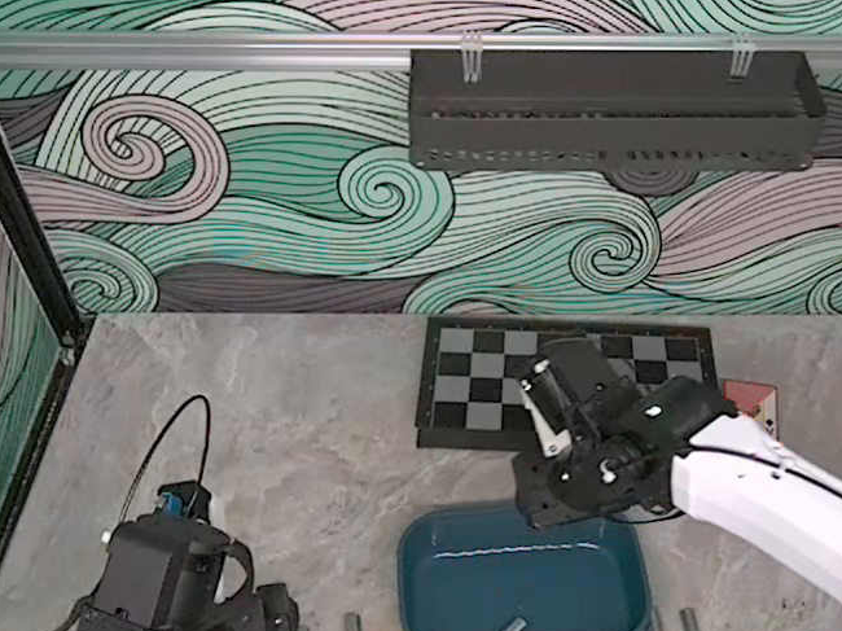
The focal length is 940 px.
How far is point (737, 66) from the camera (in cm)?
96.0
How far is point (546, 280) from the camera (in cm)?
122.5
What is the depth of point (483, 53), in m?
0.947
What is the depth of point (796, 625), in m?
0.962
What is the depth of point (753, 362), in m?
1.193
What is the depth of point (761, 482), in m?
0.571
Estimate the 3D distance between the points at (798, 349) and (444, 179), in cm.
50.2
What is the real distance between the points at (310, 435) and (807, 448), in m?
0.591
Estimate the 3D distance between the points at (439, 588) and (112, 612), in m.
0.488
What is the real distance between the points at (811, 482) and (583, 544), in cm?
45.5
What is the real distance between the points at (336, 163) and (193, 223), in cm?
19.7
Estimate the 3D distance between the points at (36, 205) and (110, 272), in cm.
12.3
